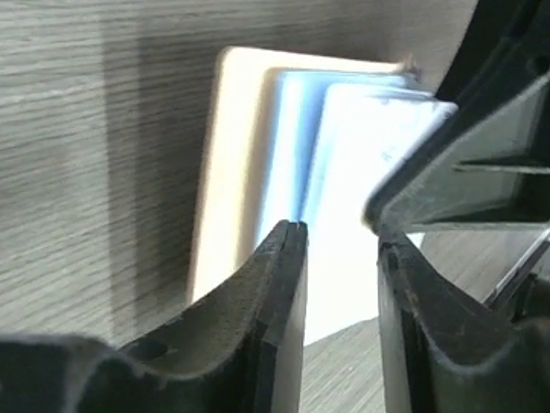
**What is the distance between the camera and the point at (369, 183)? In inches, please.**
7.7 inches

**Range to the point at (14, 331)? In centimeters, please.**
16.5 centimeters

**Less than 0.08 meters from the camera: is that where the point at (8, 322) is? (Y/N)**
N

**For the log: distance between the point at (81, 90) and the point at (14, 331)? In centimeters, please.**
6.4 centimeters

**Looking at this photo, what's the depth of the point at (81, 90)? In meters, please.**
0.165 meters

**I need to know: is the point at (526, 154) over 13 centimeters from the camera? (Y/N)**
Y

